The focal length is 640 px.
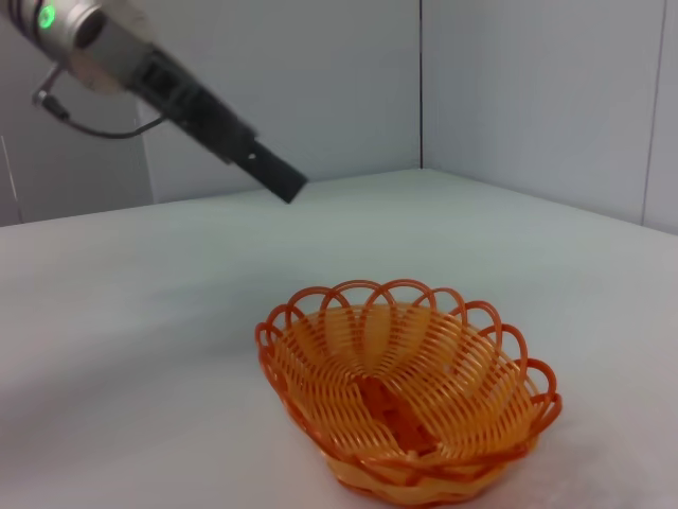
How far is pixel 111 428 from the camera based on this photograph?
35.0cm

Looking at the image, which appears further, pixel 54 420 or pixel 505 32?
pixel 505 32

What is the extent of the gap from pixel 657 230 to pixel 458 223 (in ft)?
0.645

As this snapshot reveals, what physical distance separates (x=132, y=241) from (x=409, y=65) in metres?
0.502

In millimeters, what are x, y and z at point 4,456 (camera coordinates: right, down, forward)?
(-175, 103, 331)

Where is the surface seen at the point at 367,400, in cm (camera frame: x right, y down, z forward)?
(1.1, 7.7, 34.3)

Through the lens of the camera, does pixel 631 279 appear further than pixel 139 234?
No

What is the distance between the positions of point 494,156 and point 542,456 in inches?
24.27

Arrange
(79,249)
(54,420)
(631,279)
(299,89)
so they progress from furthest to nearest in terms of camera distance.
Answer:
(299,89)
(79,249)
(631,279)
(54,420)

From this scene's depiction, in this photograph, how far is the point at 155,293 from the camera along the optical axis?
0.546 m

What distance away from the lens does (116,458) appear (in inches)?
12.75

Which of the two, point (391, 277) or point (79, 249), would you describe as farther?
point (79, 249)

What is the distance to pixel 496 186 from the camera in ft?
2.874

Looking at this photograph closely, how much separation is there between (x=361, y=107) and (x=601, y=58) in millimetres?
376

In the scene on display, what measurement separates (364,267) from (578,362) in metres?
0.233

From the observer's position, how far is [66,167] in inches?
39.26

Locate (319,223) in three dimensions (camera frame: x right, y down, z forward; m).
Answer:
(-0.031, -0.038, 0.737)

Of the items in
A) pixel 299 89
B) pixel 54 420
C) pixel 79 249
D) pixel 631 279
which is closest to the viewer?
pixel 54 420

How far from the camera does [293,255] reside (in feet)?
2.057

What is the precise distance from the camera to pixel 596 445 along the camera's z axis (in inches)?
12.29

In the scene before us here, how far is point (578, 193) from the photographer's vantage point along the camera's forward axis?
0.741 meters

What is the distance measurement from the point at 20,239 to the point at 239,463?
0.549m

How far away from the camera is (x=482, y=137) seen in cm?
88.3
